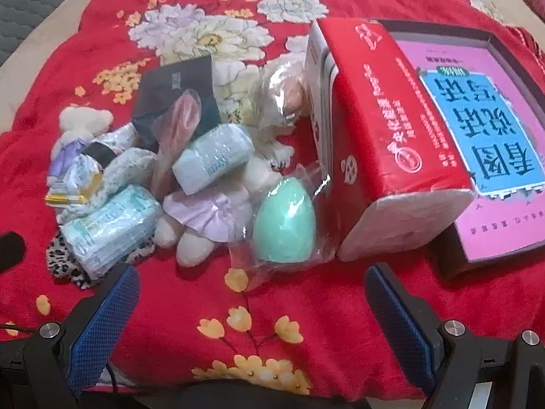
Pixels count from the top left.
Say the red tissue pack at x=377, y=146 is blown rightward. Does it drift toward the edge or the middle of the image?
The edge
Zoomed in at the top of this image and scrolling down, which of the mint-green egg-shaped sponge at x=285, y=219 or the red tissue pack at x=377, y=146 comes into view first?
The red tissue pack
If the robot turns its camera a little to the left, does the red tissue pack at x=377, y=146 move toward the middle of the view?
No
